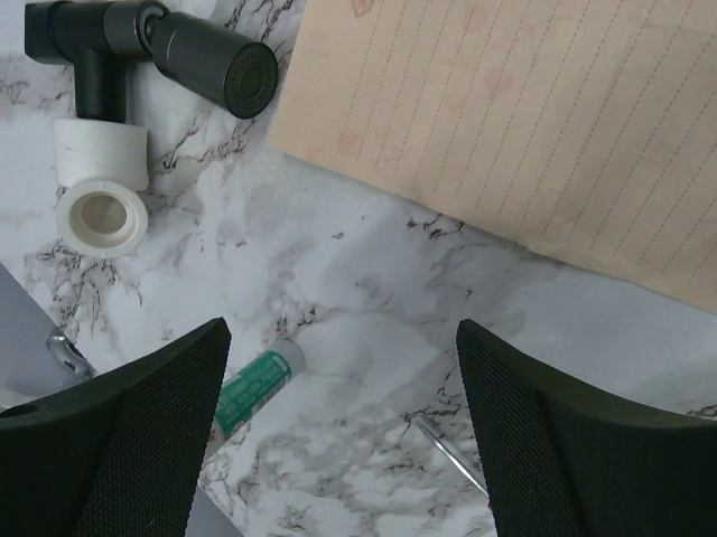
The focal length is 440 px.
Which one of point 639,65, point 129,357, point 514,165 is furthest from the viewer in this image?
point 129,357

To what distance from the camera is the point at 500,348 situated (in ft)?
0.37

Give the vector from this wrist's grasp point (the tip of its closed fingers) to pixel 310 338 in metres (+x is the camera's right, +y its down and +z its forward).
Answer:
(-0.018, 0.012, 0.064)

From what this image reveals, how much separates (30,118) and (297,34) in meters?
0.18

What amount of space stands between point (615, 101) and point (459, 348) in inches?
3.54

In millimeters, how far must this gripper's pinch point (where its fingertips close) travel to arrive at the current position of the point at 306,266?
58

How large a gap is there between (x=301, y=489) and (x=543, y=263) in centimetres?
19.0

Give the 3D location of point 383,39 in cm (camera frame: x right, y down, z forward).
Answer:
(0.8, -8.2, 15.3)

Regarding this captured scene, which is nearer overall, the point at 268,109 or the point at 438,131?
the point at 438,131

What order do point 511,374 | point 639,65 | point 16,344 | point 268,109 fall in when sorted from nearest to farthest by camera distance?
point 511,374, point 639,65, point 268,109, point 16,344

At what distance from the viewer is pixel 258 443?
256 mm

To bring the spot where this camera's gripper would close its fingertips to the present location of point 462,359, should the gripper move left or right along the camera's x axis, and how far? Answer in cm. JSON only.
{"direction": "right", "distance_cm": 3.9}

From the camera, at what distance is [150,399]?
0.09m

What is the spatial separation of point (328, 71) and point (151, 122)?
0.10 m

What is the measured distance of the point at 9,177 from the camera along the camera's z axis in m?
0.27

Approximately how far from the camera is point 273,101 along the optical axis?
7.06 inches

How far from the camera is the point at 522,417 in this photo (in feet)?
0.29

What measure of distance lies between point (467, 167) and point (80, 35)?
168 millimetres

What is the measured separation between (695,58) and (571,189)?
46mm

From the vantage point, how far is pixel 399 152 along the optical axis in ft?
0.54

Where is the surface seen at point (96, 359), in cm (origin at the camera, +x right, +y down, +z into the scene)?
(-18.3, 5.9, 30.1)

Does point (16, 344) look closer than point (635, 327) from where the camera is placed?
No

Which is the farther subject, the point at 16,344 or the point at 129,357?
the point at 16,344

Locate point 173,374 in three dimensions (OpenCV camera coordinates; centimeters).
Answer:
(-4.5, 2.4, 10.5)

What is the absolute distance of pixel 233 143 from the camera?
0.638ft

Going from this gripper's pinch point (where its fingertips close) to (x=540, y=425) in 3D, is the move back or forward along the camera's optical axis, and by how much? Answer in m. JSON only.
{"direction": "back", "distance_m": 0.069}

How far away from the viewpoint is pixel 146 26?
0.563ft
